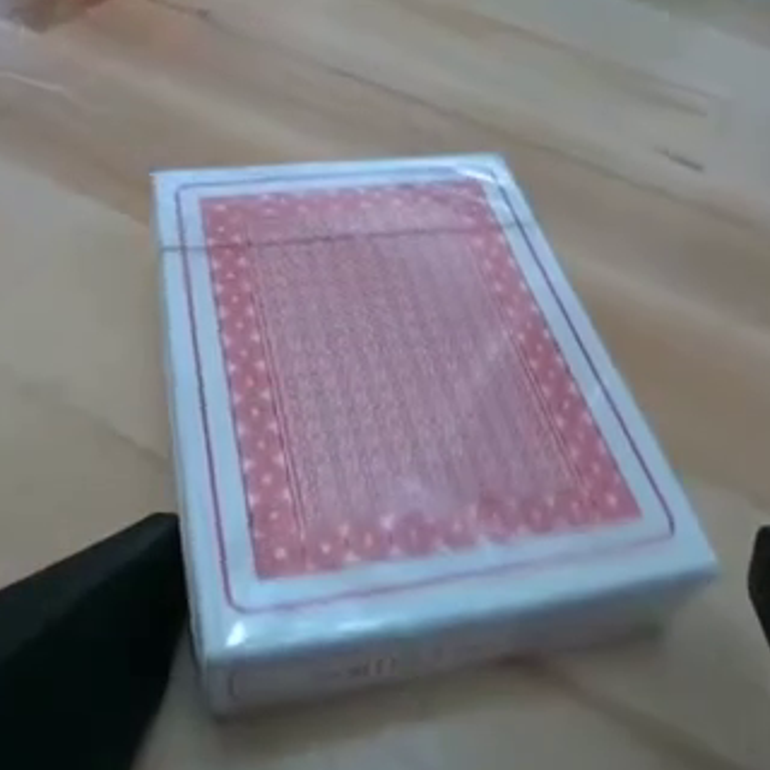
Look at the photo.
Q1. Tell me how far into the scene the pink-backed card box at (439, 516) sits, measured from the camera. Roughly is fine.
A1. 9 centimetres

